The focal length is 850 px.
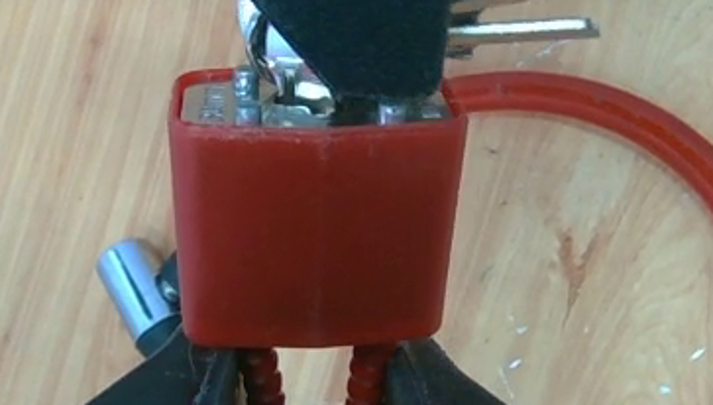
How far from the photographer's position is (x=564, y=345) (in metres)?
0.267

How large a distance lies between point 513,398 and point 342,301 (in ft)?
0.603

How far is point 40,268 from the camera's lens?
0.386m

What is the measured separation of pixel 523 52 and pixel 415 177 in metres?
0.200

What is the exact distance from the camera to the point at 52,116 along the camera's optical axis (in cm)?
39.6

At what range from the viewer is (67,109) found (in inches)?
15.36

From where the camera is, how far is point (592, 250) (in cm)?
26.7

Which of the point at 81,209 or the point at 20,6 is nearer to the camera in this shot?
the point at 81,209

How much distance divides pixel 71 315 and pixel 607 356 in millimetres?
232

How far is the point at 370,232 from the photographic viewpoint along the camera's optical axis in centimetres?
10.0

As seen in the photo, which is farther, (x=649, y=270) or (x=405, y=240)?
(x=649, y=270)

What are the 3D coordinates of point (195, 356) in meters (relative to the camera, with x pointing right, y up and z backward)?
(-0.021, -0.020, -0.107)

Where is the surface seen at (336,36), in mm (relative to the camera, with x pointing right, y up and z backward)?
(-2, 17, -87)

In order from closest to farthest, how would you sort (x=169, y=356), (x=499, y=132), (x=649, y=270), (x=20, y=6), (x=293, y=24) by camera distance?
(x=293, y=24)
(x=169, y=356)
(x=649, y=270)
(x=499, y=132)
(x=20, y=6)

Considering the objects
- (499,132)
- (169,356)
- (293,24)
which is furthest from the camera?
(499,132)

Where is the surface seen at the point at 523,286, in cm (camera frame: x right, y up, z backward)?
(5.3, -2.7, -27.6)

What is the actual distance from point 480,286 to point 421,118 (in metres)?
0.191

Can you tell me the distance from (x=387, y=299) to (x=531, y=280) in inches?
7.03

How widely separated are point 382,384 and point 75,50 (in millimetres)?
325

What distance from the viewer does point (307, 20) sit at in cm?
8.6

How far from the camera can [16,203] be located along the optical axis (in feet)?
1.310

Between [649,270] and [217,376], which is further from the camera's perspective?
[649,270]

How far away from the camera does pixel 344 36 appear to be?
87 millimetres
